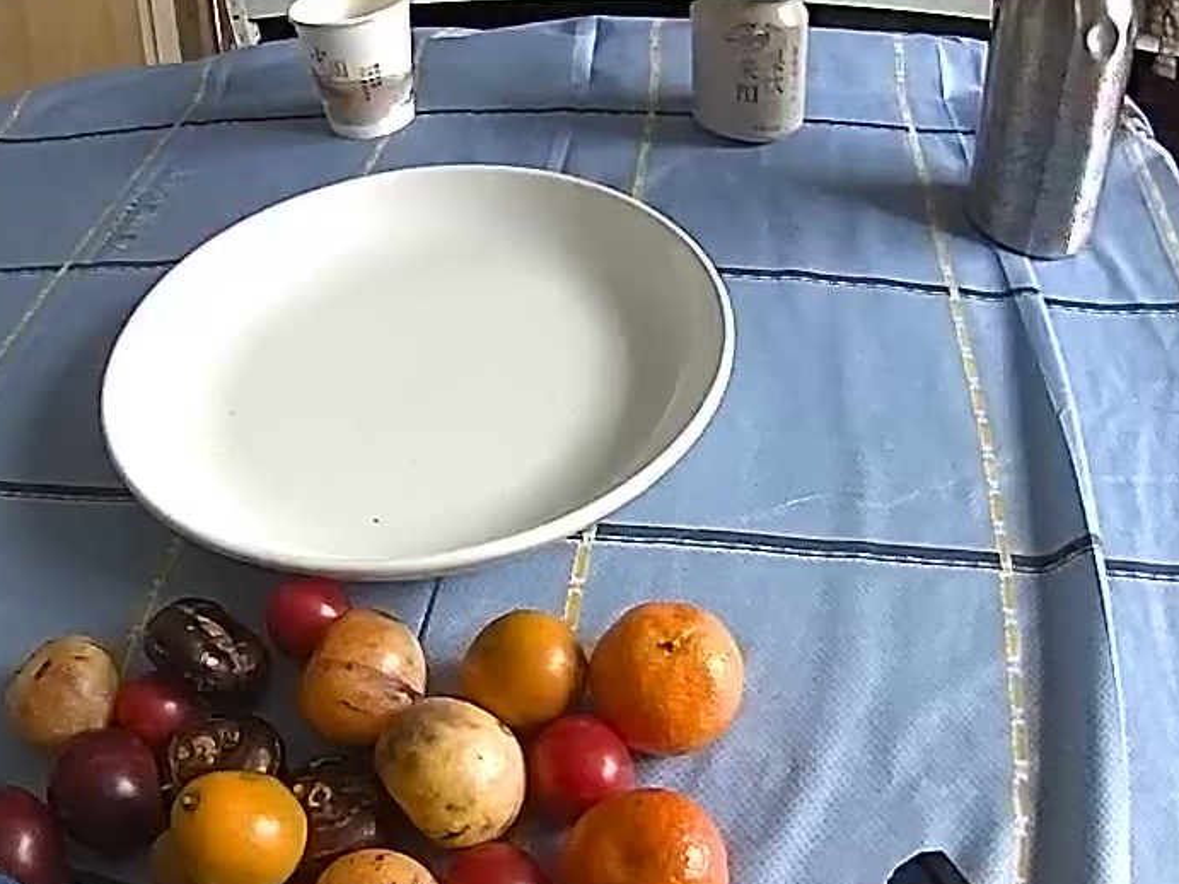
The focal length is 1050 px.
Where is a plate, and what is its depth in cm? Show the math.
Location: (405, 374)
Edges: (106, 439), (730, 305)
Apparent size = sqrt((730 - 106)^2 + (439 - 305)^2) = 638 px
True size ≈ 25.4 cm
Depth = focal length * true size / apparent size = 1050 * 25.4 / 638 = 41.8 cm
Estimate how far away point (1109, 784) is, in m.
0.282
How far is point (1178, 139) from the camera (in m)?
1.247
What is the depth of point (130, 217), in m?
0.576
